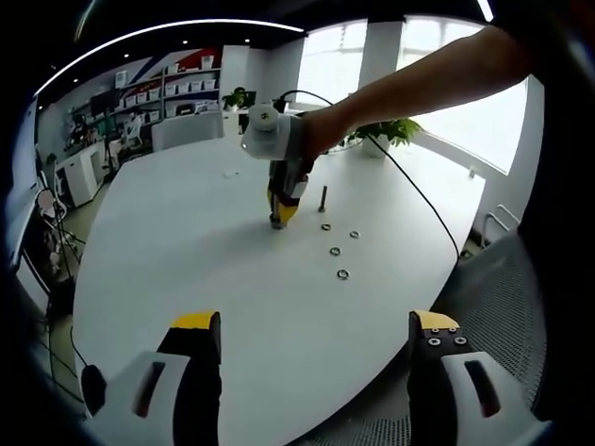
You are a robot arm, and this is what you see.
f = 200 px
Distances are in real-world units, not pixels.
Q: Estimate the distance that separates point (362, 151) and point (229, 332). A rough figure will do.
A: 0.96 m
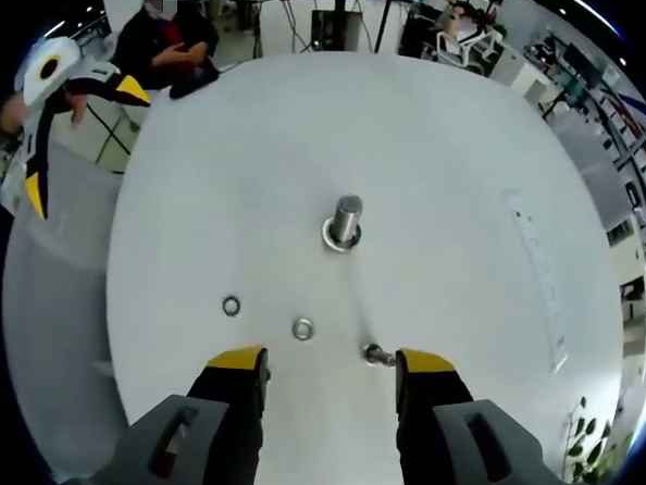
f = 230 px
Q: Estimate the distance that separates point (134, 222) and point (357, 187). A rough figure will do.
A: 0.28 m
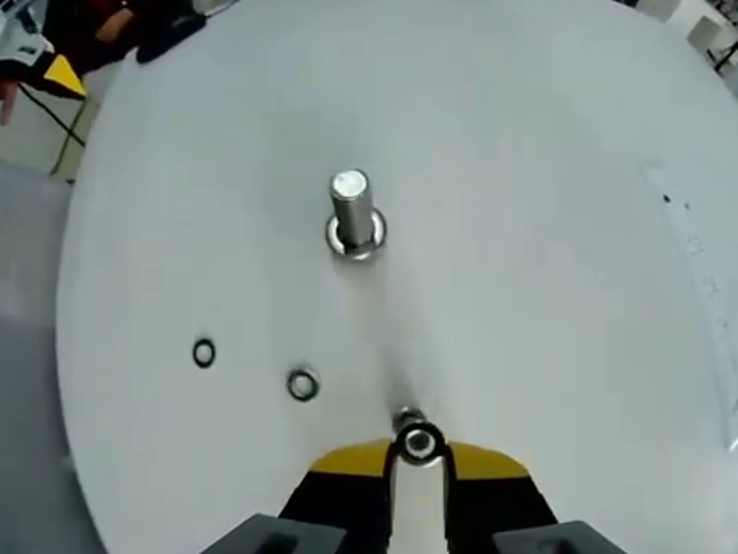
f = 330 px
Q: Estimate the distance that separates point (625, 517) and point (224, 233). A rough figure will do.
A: 0.36 m
